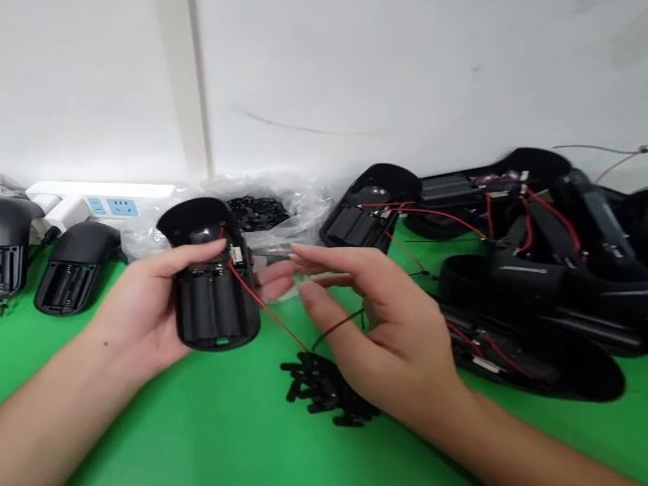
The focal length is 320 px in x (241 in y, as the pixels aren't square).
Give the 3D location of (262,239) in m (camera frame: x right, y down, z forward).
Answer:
(-0.056, -0.004, 0.298)

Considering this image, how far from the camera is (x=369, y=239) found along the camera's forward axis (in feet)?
1.13

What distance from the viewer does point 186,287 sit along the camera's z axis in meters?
0.21

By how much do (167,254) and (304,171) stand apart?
0.25 m

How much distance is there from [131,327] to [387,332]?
0.15m

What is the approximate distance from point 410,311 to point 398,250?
180mm

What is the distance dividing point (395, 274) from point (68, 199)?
34.8 cm

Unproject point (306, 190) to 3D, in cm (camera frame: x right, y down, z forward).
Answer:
(-1.8, -7.2, 33.7)

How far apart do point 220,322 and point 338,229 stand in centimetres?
17.7

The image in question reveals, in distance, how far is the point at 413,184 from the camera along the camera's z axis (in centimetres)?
37.5

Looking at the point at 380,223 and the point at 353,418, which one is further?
the point at 380,223

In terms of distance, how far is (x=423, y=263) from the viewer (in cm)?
37.4

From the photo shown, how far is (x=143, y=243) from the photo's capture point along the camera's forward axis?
0.806ft

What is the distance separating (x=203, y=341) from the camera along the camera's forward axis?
0.19 metres

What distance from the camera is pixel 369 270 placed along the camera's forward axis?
8.18 inches

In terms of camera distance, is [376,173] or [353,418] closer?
[353,418]

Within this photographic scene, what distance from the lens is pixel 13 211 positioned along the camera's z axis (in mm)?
229

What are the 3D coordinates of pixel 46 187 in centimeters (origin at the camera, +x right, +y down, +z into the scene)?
(-32.4, -8.7, 29.4)

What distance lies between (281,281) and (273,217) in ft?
0.52

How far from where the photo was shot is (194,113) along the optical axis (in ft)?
0.87
